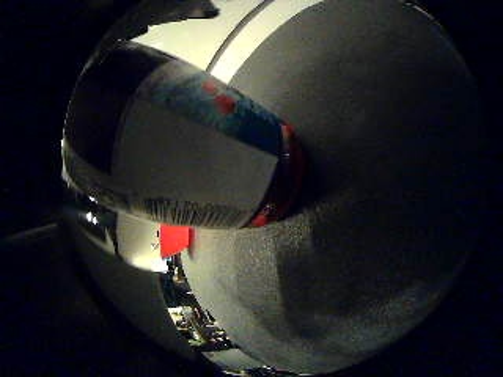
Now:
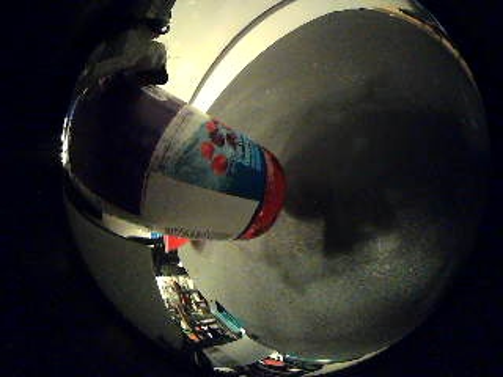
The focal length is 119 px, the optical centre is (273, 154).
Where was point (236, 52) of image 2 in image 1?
[223, 62]
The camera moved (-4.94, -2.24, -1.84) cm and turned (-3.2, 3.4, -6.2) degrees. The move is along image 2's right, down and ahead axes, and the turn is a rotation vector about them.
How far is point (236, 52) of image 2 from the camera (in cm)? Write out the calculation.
In image 1: (223, 62)
Lens distortion: too large to triangulate
Depth: about 49.3 cm
